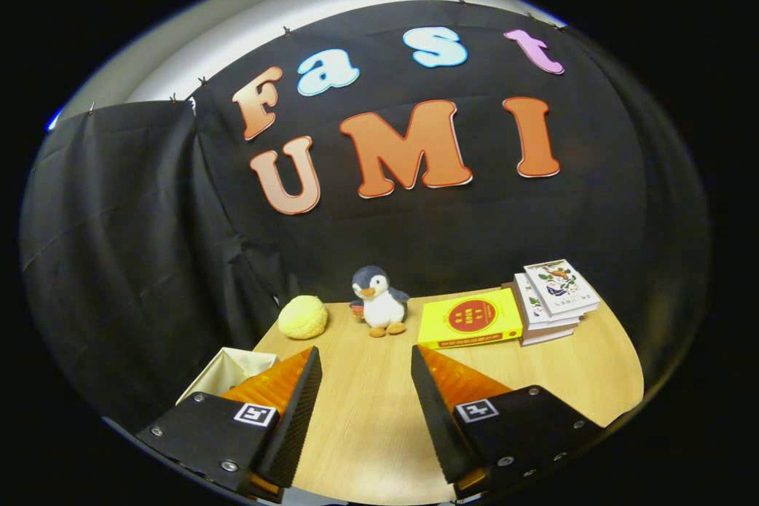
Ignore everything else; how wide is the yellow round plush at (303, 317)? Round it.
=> About 6 in.
